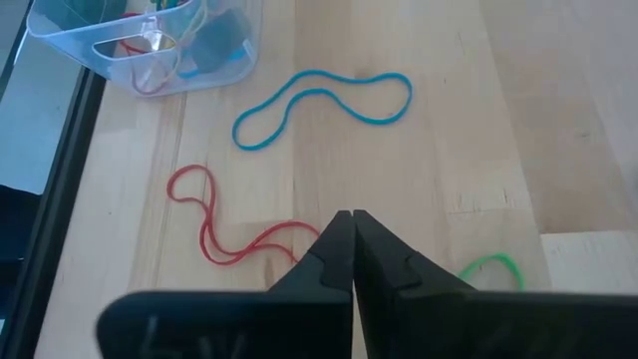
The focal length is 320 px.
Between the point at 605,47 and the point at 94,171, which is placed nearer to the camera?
the point at 605,47

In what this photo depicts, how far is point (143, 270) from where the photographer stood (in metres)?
0.221

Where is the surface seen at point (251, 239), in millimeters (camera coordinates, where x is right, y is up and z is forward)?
(-44, -39, 211)

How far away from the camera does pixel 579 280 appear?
0.163 m

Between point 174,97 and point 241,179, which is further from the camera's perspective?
point 174,97

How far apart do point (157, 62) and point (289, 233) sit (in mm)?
155

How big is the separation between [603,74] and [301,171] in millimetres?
196

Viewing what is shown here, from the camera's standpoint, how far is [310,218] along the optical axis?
207 millimetres

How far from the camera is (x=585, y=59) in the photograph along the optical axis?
0.664 feet

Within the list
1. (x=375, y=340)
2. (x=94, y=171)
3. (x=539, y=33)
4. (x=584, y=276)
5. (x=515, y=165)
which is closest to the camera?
(x=375, y=340)

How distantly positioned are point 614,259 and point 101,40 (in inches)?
12.58

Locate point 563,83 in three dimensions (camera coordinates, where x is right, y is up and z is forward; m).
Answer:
(0.153, 0.060, 0.200)

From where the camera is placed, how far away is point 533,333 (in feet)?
0.116

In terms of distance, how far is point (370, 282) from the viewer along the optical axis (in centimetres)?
7.9

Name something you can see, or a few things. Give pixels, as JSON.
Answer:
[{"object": "red band", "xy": [208, 217]}, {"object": "green band", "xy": [488, 268]}, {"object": "blue band", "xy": [316, 92]}]

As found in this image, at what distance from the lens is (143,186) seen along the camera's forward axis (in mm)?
245

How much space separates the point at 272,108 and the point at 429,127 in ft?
0.370

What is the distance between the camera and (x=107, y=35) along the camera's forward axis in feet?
0.658
